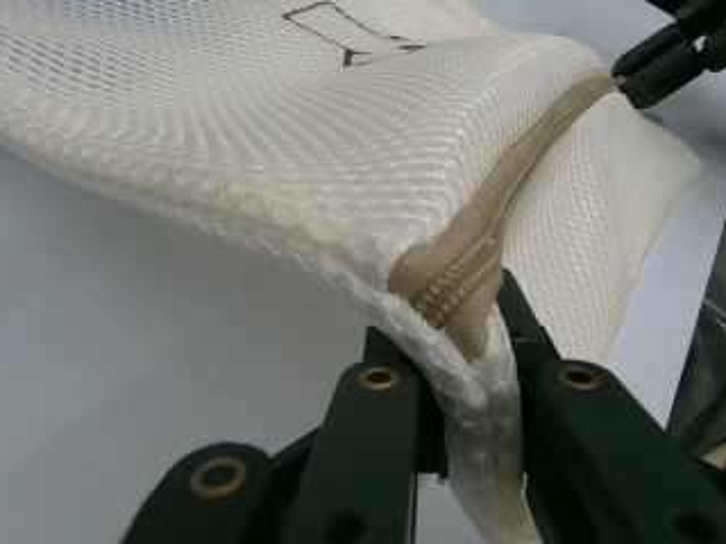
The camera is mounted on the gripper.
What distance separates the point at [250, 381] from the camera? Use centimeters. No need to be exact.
15 cm from the camera.
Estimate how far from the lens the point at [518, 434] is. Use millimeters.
Looks like 75 mm.
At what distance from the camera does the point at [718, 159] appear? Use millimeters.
The camera is 294 mm from the point at [718, 159].
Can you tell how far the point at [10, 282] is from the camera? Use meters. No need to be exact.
It's 0.15 m away.
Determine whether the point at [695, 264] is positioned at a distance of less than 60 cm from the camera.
Yes.
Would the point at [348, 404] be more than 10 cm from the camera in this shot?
No.
